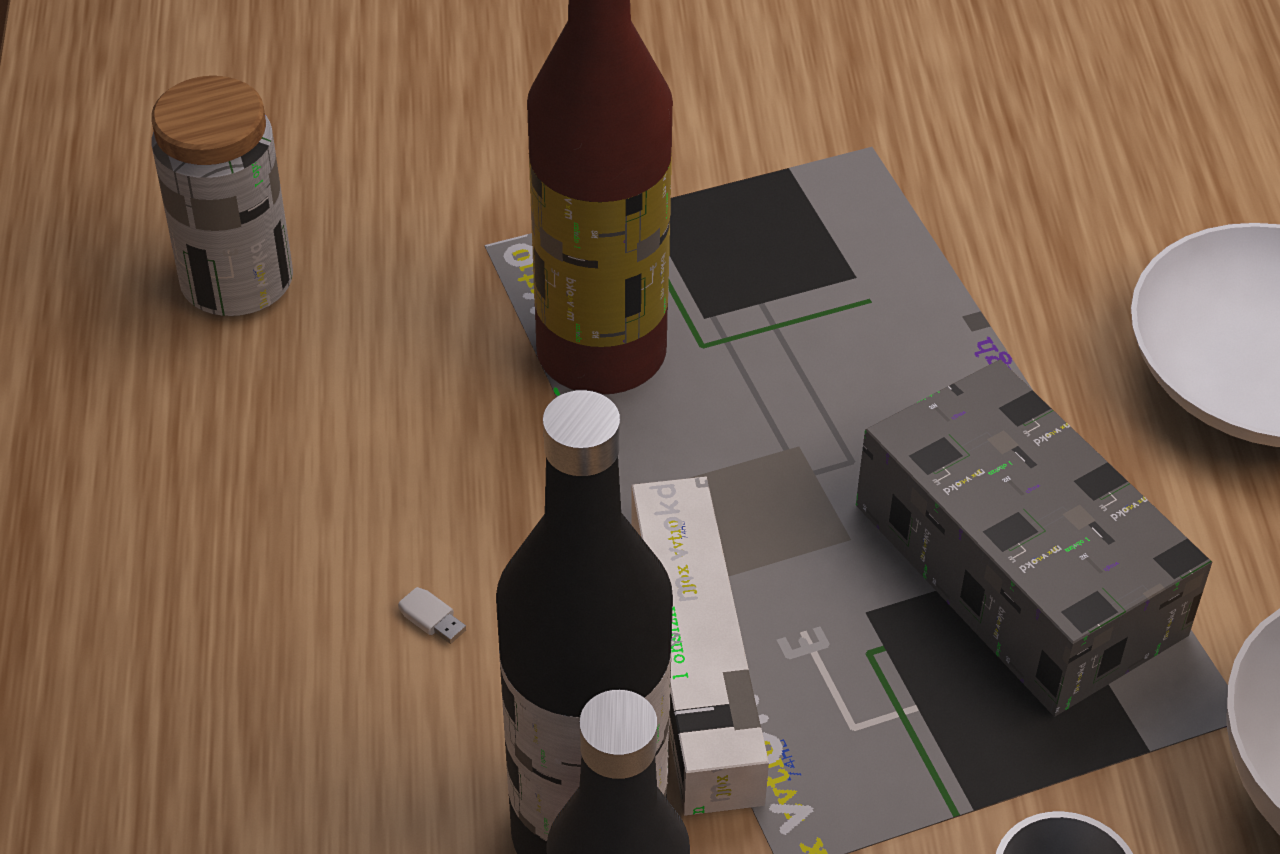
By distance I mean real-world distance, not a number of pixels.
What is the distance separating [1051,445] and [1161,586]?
0.102 meters

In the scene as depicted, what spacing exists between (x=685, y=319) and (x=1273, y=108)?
0.428 meters

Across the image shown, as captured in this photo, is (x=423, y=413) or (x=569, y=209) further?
(x=423, y=413)

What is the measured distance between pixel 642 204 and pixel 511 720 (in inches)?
12.44

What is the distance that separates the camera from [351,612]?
1.206 m

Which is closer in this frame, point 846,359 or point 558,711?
point 558,711

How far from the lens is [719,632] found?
3.768ft

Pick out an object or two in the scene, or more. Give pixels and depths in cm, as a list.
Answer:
- bottle (577, 617): 94.6 cm
- plug (431, 615): 119.6 cm

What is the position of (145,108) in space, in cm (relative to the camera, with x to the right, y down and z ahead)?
(-31.7, -20.4, 146.9)

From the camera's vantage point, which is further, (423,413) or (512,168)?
(512,168)

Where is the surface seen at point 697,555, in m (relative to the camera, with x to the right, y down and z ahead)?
(0.030, 0.066, 1.181)

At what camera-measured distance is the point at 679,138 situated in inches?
57.24

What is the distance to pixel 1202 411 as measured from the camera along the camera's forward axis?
4.098ft

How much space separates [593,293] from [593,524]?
13.50 inches

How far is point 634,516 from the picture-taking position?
1.215 meters

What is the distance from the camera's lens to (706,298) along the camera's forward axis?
1.359 metres

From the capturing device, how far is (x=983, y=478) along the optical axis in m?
1.184

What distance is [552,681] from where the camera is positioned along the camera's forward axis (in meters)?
0.968
